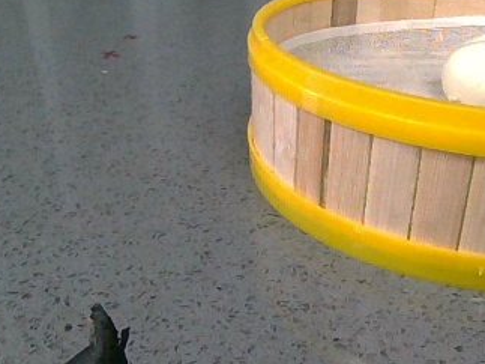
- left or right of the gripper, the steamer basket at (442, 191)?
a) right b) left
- a
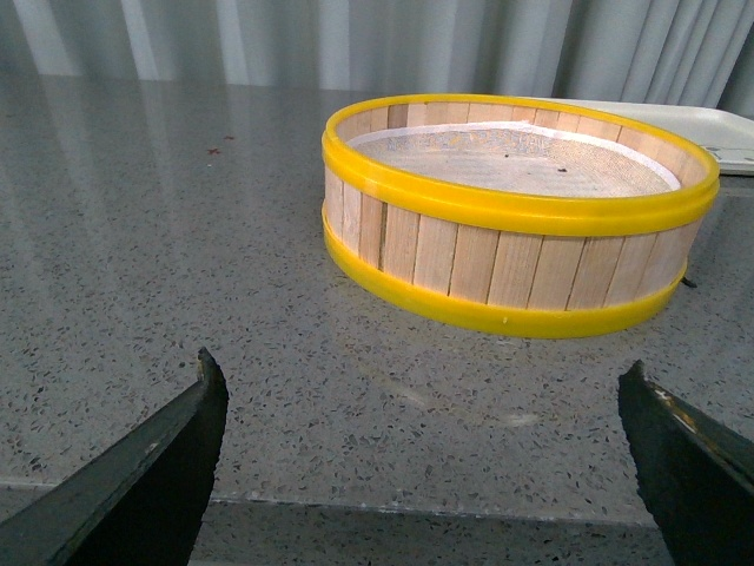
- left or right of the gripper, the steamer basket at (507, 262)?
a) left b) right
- b
